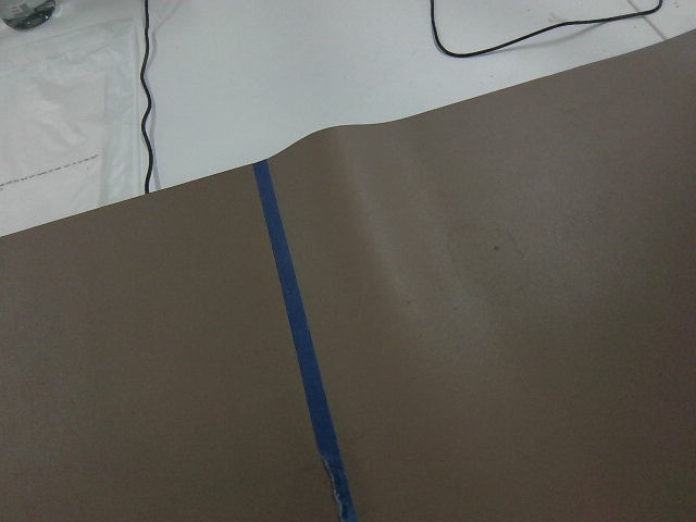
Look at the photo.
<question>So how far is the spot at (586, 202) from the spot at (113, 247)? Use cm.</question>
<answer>29.6</answer>
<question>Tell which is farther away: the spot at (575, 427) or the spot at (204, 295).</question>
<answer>spot at (204, 295)</answer>
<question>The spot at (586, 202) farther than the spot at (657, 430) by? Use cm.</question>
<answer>6.4</answer>
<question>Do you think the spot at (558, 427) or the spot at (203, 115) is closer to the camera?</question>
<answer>spot at (558, 427)</answer>
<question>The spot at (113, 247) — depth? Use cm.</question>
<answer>32.8</answer>
